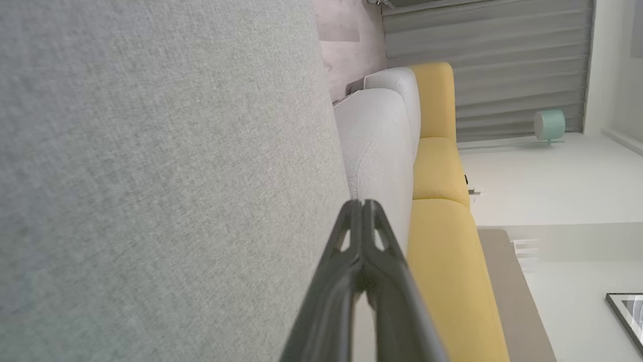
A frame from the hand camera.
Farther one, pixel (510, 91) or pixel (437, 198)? I think pixel (510, 91).
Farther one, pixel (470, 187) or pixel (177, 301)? I think pixel (470, 187).
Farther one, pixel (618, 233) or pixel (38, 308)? I think pixel (618, 233).
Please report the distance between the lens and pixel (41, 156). I'd estimate 0.10m.
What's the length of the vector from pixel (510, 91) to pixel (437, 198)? 2.26m
